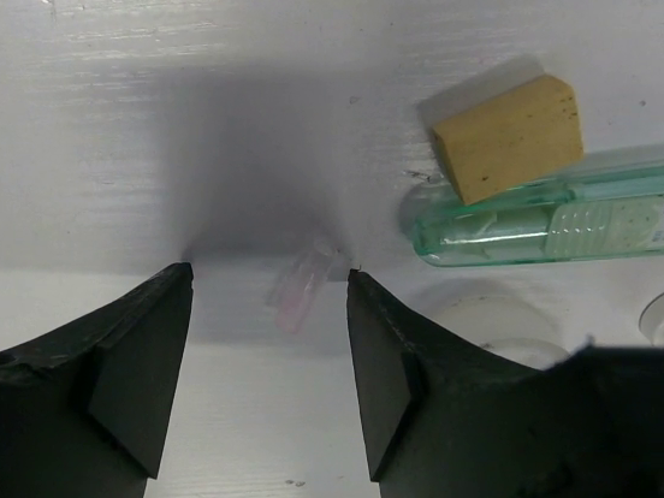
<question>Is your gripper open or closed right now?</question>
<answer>My gripper is open, with a clear gap between its two fingers.</answer>
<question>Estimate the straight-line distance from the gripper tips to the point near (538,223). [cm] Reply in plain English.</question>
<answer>The gap between the jaw tips and the point near (538,223) is about 8.2 cm.</answer>
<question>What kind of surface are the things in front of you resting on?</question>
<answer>A scuffed, whitish flat surface</answer>
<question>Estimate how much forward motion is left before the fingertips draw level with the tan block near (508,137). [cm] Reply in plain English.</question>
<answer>Looking down the gripper's axis, the fingertips are behind the tan block near (508,137) by 1.1 cm.</answer>
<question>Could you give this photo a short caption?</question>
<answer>Gripper above a cluttered pale surface</answer>
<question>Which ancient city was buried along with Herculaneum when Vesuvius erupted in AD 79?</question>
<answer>Pompeii was buried along with Herculaneum in that eruption.</answer>
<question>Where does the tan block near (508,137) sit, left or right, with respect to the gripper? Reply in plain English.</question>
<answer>Relative to the end effector, the tan block near (508,137) falls on the right.</answer>
